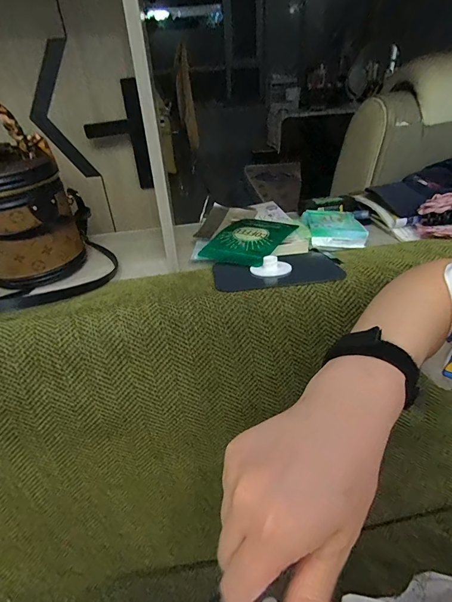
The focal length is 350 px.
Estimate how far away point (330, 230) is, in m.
0.616
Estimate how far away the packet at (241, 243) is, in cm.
59.0
